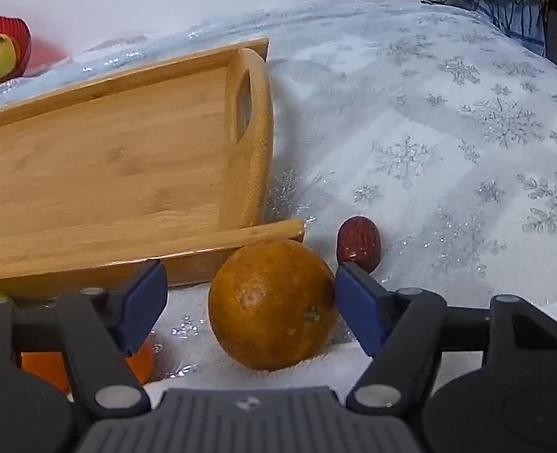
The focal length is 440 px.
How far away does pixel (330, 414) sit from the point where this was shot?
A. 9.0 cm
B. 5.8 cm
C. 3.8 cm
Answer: B. 5.8 cm
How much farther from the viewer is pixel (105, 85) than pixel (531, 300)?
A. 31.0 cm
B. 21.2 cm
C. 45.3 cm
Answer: B. 21.2 cm
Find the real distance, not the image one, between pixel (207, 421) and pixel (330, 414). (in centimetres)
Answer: 1.7 cm
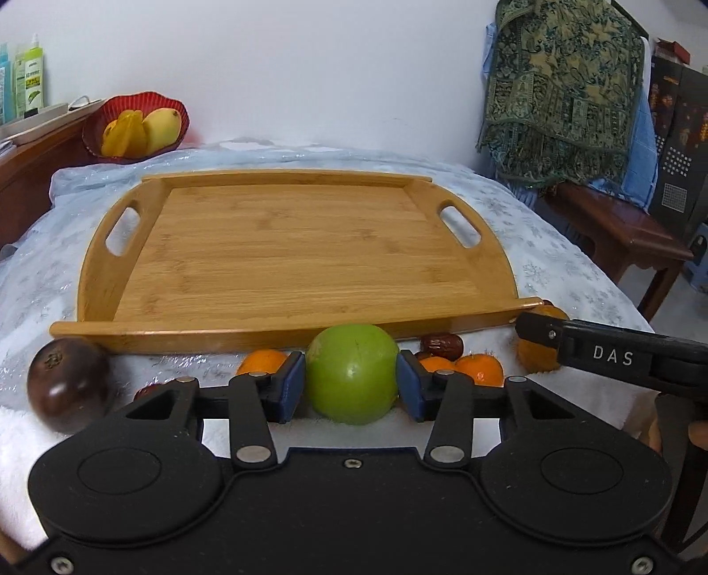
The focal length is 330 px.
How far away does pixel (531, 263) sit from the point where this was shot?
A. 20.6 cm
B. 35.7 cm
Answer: B. 35.7 cm
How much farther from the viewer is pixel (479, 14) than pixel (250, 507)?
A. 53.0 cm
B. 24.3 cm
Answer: A. 53.0 cm
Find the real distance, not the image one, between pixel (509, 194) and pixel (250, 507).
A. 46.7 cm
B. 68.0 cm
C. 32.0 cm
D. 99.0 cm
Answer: B. 68.0 cm
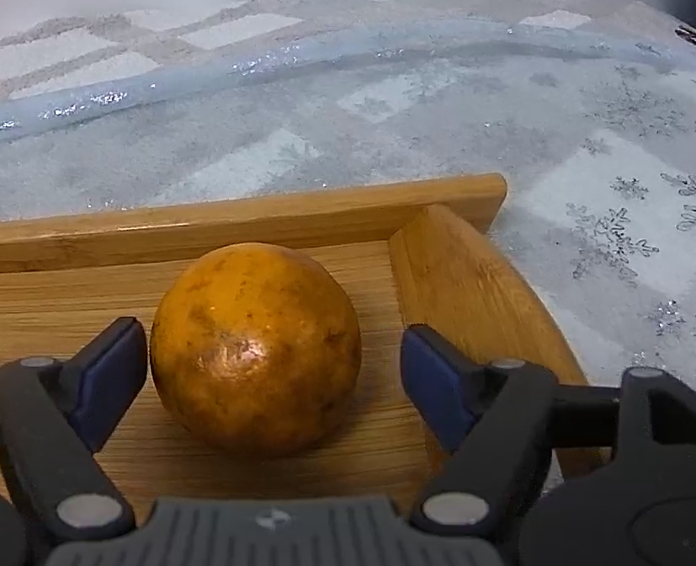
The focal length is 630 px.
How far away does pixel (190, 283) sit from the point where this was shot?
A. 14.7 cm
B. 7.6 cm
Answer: A. 14.7 cm
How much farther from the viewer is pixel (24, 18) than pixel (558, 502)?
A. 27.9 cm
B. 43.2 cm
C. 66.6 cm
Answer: B. 43.2 cm
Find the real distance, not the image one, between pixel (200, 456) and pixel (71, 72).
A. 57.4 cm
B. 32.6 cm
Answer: B. 32.6 cm
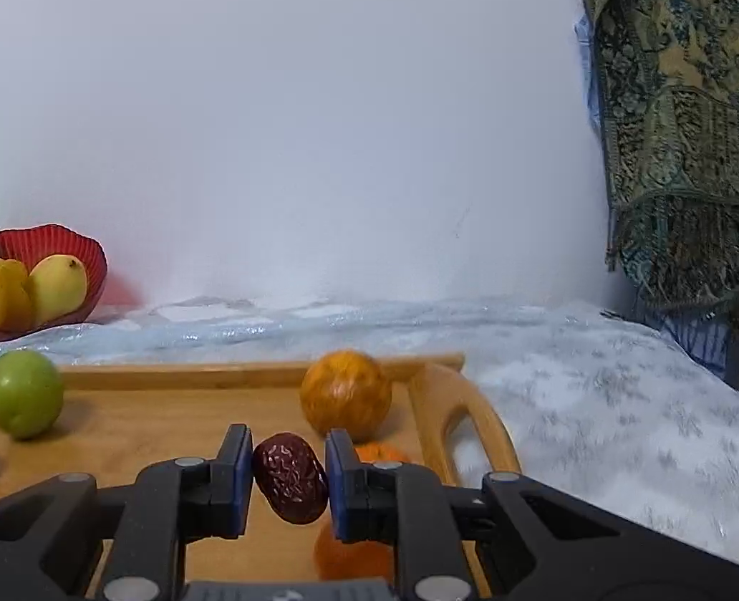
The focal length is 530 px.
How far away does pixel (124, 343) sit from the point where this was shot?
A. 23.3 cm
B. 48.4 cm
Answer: B. 48.4 cm
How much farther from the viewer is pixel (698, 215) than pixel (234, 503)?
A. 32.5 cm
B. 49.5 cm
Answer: B. 49.5 cm
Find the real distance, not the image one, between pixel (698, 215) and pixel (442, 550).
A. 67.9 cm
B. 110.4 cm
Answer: A. 67.9 cm
